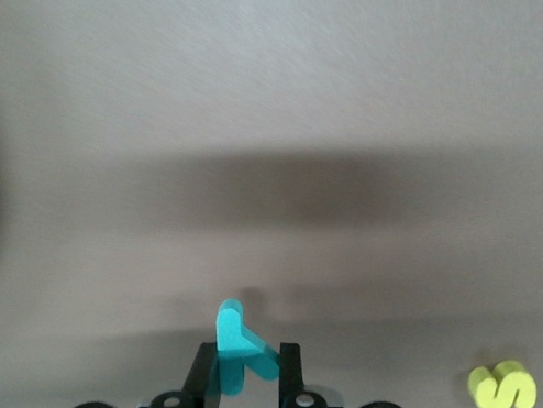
Point (341,41) appears at a camera distance of 15 cm.
Seen from the camera, point (477,26) lies at a depth of 15 cm.
The camera's distance to point (333,306) comes out to 17 cm.
Looking through the camera, point (23,33) is about 15 cm away.
The depth of point (434,3) is 14 cm.
The estimated depth of point (540,142) from the camera is 15 cm.
